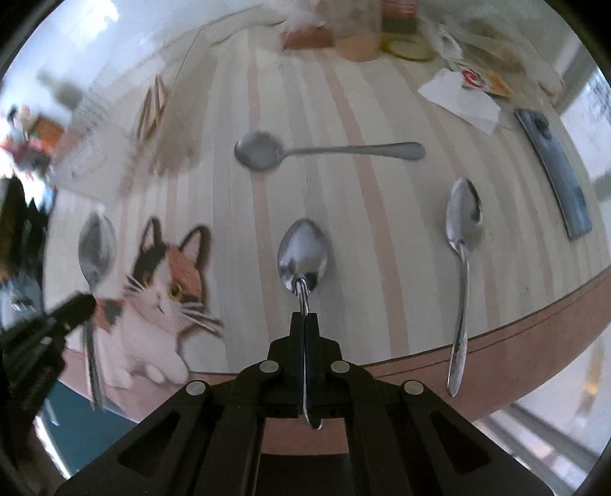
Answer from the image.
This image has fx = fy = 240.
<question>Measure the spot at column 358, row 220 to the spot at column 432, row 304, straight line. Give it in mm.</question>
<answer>84 millimetres</answer>
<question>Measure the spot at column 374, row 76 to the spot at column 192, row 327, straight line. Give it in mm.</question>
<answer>315 millimetres</answer>
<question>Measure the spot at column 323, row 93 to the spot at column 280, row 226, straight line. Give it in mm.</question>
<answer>153 millimetres</answer>
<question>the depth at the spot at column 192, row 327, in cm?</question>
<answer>18 centimetres</answer>
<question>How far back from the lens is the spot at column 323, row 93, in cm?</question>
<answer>20 centimetres</answer>
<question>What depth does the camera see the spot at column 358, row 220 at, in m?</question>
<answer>0.17 metres</answer>
